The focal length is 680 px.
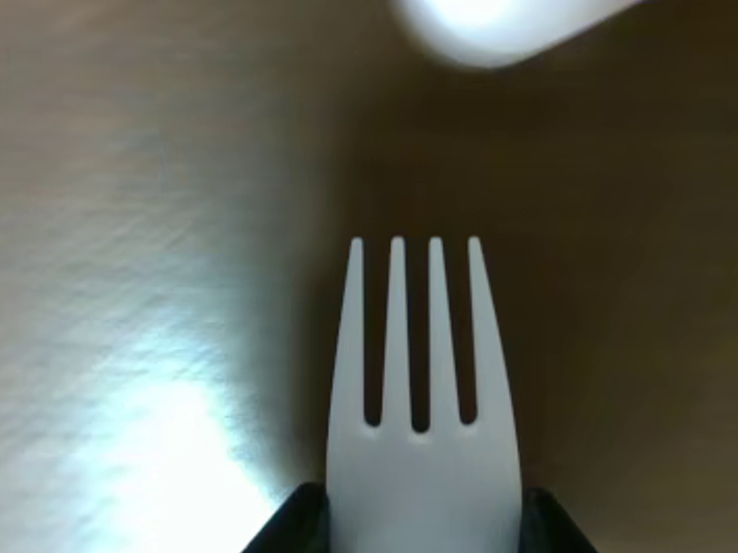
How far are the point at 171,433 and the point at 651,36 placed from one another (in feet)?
0.28

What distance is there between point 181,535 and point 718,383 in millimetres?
84

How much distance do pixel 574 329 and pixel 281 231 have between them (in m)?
0.04

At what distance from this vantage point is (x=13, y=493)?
10.5cm

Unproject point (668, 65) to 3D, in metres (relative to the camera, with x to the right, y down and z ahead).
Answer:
(0.039, -0.028, 0.086)

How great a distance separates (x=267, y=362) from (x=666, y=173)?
6.1 cm

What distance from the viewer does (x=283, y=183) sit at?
9.3cm

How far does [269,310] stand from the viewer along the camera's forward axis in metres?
0.10

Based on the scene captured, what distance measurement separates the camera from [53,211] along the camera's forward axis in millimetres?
96

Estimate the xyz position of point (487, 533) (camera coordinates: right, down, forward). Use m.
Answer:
(0.016, 0.034, 0.087)

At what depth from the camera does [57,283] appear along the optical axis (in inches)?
3.85

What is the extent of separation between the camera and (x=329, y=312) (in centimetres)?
9.6

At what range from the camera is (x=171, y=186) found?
3.69 inches

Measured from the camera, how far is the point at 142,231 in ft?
0.31

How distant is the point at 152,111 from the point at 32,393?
0.149 feet

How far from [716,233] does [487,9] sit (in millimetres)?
43

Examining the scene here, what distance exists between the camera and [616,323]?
0.306ft

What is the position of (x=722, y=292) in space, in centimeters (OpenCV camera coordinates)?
(5.0, 0.2, 9.1)
